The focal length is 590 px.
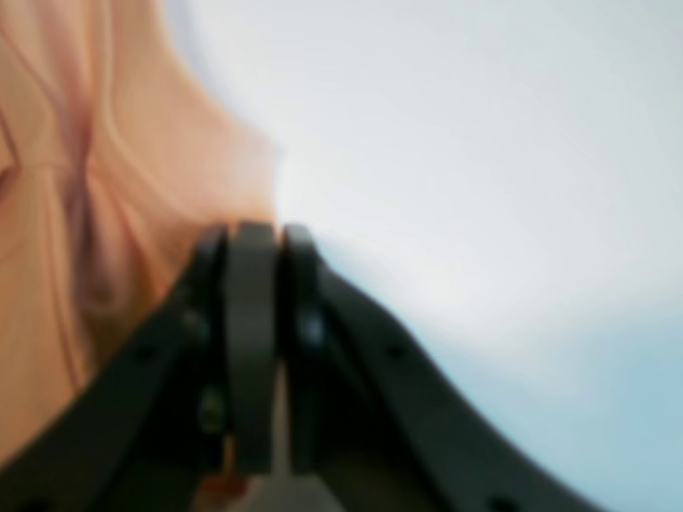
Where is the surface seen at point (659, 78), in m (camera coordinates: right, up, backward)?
(0.062, 0.035, -0.127)

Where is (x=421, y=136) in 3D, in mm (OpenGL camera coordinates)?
(17, 26, -134)

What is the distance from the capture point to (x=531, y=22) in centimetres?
13.3

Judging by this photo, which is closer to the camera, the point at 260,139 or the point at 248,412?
the point at 248,412

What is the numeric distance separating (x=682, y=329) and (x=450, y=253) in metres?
0.04

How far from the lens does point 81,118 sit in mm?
133

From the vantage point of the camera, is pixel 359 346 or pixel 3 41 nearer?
pixel 359 346

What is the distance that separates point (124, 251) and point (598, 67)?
0.347 feet

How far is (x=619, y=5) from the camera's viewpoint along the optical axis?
0.13 meters

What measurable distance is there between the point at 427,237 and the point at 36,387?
3.54 inches

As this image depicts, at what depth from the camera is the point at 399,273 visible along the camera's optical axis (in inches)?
5.11

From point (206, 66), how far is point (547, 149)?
7.8 cm

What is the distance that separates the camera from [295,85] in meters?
0.14

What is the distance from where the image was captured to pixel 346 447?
0.285ft

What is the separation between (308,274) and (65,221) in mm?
62

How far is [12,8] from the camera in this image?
0.14 metres

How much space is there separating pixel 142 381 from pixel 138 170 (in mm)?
67

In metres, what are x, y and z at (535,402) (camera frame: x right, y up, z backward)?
(0.038, -0.029, -0.120)

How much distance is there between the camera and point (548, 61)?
131mm

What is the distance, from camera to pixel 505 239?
127 mm
